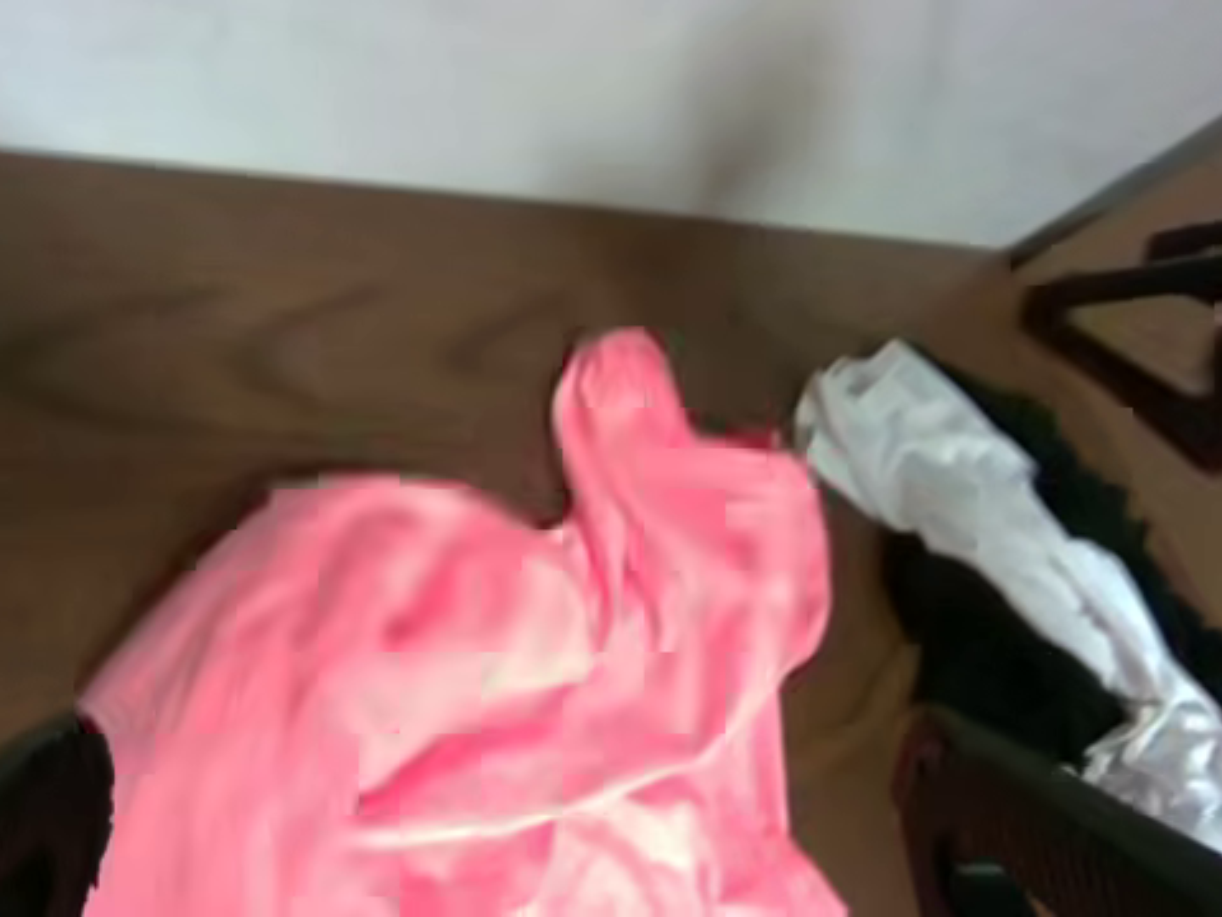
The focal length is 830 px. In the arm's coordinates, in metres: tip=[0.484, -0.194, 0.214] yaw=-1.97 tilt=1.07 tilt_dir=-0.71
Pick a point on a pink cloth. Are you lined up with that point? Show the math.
Pink cloth: pixel (507, 689)
Spot straight below the gripper: (141, 870)
Error right in the image ≈ 0.132 m
Error up in the image ≈ 0.076 m
Image right, in the arm's axes = (cos(yaw), sin(yaw)) = (cos(-1.97), sin(-1.97)) = (-0.389, -0.921)
Image up, in the arm's axes = (-sin(yaw), cos(yaw)) = (0.921, -0.389)
Move = error right × image right + error up × image up = 0.132 × (-0.389, -0.921) + 0.076 × (0.921, -0.389) = (0.019, -0.151) m
Goal = tip + move = (0.484, -0.194) + (0.019, -0.151) = (0.503, -0.345) m
Distance to move = √(0.019² + (-0.151)²) = 0.152 m
Lined up (within 0.02 m)? 0.152 ≥ 0.02, so no
